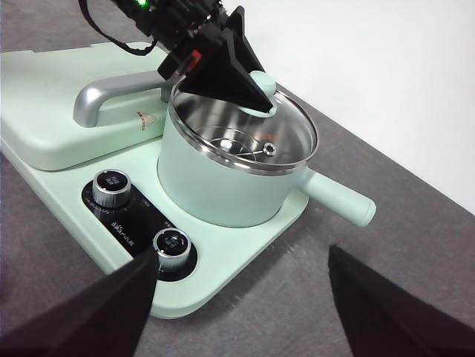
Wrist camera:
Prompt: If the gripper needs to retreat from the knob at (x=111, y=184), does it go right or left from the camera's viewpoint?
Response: right

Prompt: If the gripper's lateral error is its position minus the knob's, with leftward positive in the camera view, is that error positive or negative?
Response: negative

